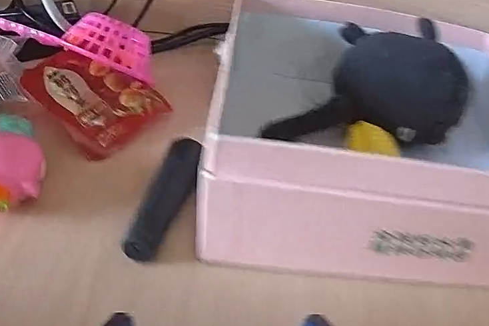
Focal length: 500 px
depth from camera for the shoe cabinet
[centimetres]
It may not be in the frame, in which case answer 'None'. None
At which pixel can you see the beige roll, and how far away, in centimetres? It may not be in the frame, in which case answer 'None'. None
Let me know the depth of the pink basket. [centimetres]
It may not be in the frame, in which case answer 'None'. The estimated depth of the pink basket from the camera is 30.3 cm.
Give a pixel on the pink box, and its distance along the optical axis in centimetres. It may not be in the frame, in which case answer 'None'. (396,231), 20.9 cm
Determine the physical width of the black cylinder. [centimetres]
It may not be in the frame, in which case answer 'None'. The physical width of the black cylinder comes out to 2.1 cm.
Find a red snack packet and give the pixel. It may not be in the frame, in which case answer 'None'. (96,104)
